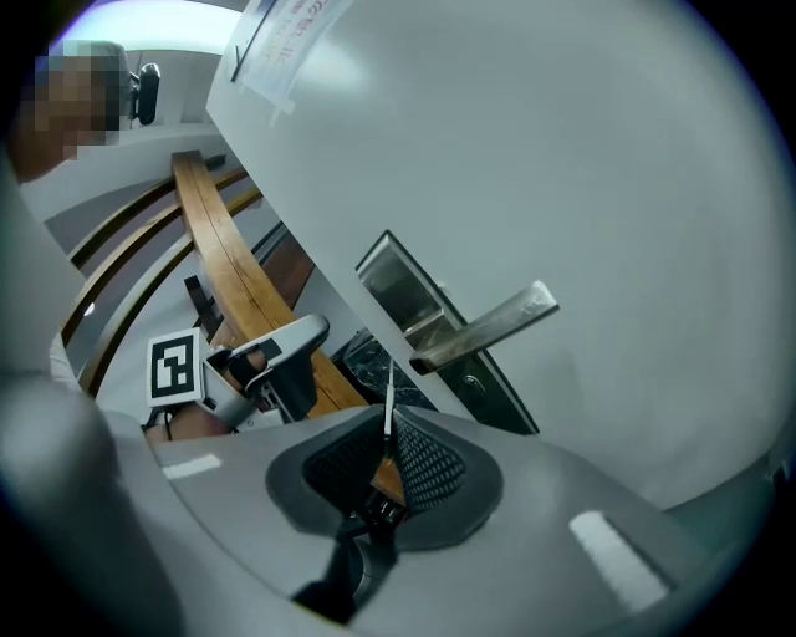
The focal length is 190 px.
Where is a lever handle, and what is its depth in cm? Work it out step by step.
Position in the image: (493, 321)
Edges: (475, 318), (490, 346)
Span in the image = √((490 - 475)² + (346 - 318)²) = 32 px
Real span ≈ 2.2 cm
Distance from the camera = focal length × real span / span in the image = 190 × 2.2 / 32 = 13.1 cm
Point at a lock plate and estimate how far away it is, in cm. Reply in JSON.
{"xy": [411, 300], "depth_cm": 20.8}
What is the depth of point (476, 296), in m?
0.18
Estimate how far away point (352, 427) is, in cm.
7.8
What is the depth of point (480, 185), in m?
0.13
